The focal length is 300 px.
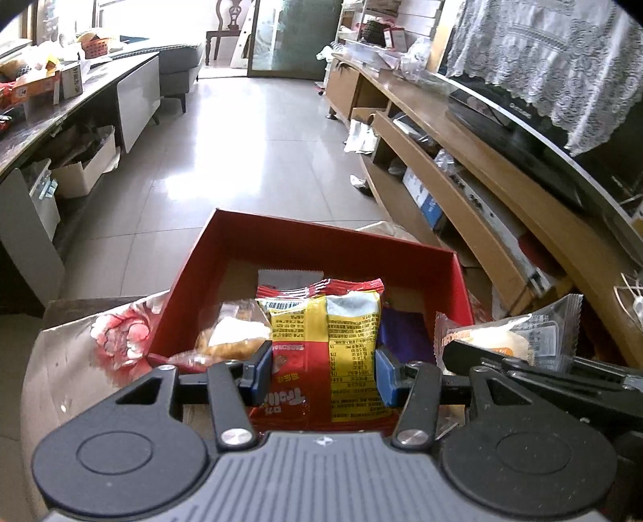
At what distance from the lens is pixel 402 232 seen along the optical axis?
1.429 ft

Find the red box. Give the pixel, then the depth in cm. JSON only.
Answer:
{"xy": [189, 297], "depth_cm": 26.0}

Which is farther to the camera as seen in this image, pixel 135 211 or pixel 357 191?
pixel 357 191

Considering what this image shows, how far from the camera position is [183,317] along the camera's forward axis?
249mm

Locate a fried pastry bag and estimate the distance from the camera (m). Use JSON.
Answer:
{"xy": [233, 337], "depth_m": 0.202}

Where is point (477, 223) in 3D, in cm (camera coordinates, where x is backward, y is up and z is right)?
(-46.4, 9.7, 26.4)

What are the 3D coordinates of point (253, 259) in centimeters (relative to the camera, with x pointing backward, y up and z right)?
(-34.1, 2.3, -8.2)

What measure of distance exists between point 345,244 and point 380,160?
2.249ft

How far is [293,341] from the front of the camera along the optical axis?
0.453ft

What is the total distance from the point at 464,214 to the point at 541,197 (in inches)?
6.36

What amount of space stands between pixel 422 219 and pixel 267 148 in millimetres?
732

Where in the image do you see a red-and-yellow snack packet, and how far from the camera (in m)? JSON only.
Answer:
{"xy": [322, 341], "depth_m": 0.138}

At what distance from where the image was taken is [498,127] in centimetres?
69.0

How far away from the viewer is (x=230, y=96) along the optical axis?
5.213 feet

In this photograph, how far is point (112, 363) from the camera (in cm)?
23.7

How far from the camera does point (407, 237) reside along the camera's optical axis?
1.417 feet

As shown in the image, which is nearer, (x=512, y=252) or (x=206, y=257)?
(x=206, y=257)

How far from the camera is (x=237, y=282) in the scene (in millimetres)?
328

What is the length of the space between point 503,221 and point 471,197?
3.43 inches

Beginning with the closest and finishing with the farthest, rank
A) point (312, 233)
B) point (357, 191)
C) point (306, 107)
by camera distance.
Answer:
point (312, 233)
point (357, 191)
point (306, 107)
